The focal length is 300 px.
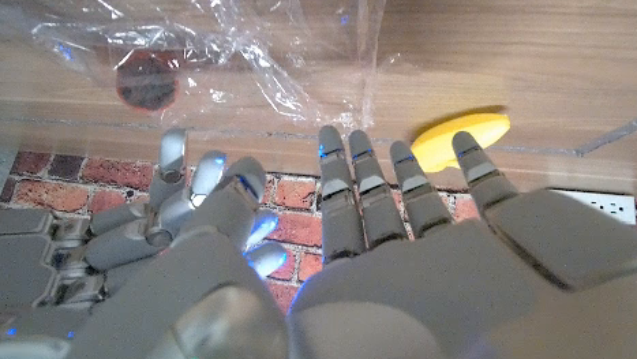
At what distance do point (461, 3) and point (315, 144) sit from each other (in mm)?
299

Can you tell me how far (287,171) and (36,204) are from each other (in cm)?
64.9

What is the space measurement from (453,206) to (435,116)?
0.374 meters

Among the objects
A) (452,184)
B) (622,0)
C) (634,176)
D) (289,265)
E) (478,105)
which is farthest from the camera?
(289,265)

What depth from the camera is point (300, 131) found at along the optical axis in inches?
15.36

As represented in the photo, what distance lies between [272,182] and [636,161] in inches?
23.98

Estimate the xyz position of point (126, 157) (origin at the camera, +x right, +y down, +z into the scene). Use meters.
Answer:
(-0.434, -0.047, 0.753)

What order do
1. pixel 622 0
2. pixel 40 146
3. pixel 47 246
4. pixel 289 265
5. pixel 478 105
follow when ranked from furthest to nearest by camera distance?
pixel 40 146 > pixel 289 265 > pixel 478 105 > pixel 47 246 > pixel 622 0

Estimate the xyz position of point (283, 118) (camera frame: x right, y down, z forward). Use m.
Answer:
(-0.038, -0.064, 0.346)

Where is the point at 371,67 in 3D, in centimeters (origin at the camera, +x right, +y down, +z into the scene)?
(4.0, -7.6, 21.9)

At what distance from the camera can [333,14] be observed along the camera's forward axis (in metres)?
0.173

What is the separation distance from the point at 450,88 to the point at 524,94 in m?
0.058

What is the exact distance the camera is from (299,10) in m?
0.176

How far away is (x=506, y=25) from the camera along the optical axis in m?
0.157

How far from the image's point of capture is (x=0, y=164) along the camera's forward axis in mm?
869

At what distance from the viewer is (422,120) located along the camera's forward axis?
0.300 m

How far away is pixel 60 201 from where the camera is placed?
0.823 m

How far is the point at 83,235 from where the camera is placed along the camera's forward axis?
19.5 cm

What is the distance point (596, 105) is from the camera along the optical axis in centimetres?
21.8

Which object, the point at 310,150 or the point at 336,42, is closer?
the point at 336,42

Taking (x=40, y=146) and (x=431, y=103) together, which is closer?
(x=431, y=103)

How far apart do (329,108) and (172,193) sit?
0.157m
